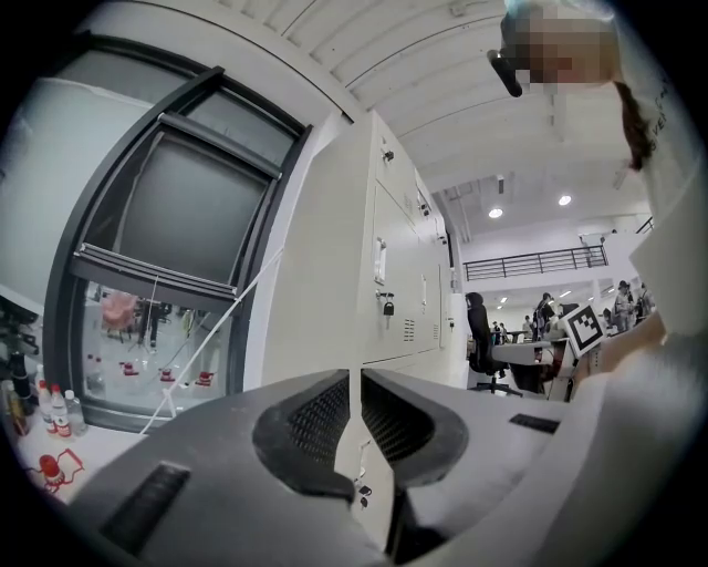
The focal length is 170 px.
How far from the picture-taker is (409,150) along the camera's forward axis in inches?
62.79

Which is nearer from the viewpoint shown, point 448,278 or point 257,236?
point 257,236

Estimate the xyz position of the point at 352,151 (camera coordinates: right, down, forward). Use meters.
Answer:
(-0.010, -0.454, 0.485)

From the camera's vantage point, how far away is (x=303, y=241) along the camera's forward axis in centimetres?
51.8

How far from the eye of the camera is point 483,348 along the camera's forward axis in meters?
1.45

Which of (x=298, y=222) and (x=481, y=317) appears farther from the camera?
(x=481, y=317)

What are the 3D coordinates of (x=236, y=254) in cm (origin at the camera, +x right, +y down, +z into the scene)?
(-68.3, -16.9, 83.4)

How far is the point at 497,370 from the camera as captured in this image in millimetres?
1315

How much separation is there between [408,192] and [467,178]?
159.6cm

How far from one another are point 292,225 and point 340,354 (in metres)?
0.55

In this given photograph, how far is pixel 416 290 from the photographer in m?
0.53

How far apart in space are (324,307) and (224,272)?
30.64 inches

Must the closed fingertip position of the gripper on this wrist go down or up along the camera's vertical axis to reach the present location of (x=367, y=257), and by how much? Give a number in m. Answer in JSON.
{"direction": "up", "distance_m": 0.107}

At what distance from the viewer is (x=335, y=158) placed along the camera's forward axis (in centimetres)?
55.4

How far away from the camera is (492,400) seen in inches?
1.89

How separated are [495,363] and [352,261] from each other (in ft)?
6.34

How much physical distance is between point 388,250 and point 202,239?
0.95 meters

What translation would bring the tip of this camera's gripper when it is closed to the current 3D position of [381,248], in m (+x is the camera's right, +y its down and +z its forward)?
(0.052, -0.135, 0.273)

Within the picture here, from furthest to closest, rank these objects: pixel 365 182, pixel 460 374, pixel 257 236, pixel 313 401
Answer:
1. pixel 460 374
2. pixel 257 236
3. pixel 365 182
4. pixel 313 401

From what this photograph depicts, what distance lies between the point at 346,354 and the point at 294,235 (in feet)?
1.56

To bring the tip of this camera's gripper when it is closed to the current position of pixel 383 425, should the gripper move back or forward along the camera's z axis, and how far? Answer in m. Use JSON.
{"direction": "back", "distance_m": 0.034}

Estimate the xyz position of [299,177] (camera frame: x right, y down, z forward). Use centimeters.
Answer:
(-30.7, -58.2, 80.3)

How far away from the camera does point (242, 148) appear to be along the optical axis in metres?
0.72

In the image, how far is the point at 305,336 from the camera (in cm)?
38.0

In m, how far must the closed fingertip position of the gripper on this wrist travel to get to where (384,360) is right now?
0.27

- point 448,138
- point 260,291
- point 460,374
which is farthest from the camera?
point 448,138

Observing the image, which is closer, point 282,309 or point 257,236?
point 282,309
